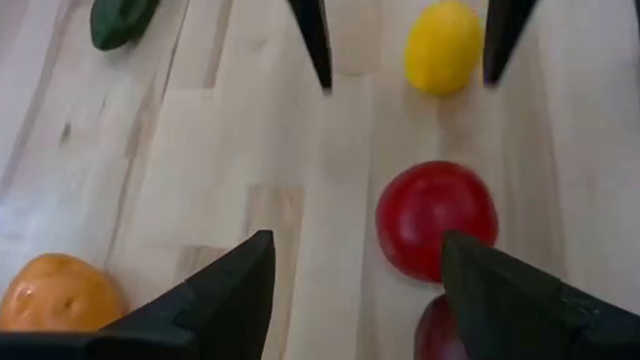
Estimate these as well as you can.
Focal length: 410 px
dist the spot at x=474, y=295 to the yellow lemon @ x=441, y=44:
210 millimeters
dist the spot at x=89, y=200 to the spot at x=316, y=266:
190 millimeters
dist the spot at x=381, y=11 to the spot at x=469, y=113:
114 millimeters
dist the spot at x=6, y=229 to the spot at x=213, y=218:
175 millimeters
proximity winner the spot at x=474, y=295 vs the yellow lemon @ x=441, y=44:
the spot at x=474, y=295
